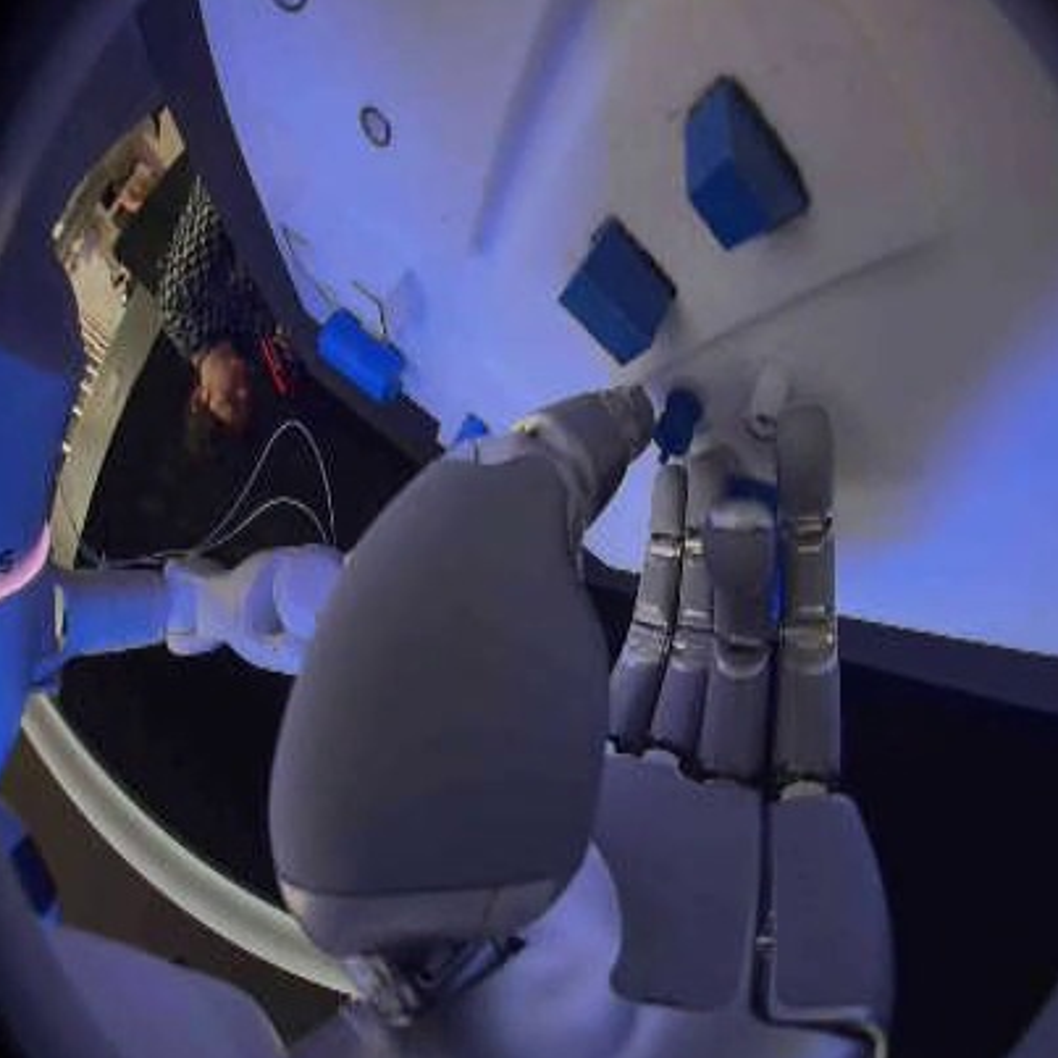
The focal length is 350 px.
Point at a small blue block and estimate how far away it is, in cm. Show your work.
Position in the image: (620, 295)
Opposite edges: (586, 259), (654, 328)
Span in the image = √((654 − 586)² + (328 − 259)²) = 97 px
True span ≈ 2.0 cm
Distance = focal length × true span ÷ span in the image = 350 × 2.0 ÷ 97 = 7.2 cm
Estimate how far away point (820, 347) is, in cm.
6.8
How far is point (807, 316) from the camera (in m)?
0.07
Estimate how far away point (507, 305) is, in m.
0.12
